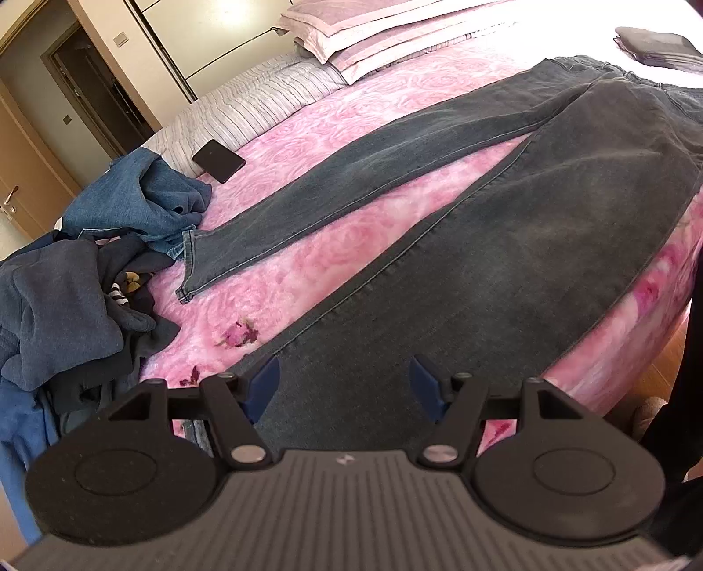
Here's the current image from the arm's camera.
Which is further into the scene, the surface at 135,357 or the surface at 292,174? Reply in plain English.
The surface at 292,174, I'd say.
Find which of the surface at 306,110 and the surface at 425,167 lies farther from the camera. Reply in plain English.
The farther one is the surface at 306,110.
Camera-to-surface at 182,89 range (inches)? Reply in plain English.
It's roughly 64.7 in from the lens.
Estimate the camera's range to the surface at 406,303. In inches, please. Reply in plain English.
I'd say 10.2 in.
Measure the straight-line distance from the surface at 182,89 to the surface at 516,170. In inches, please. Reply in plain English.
Looks like 84.4 in.
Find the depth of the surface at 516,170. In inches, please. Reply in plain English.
11.7 in from the camera.
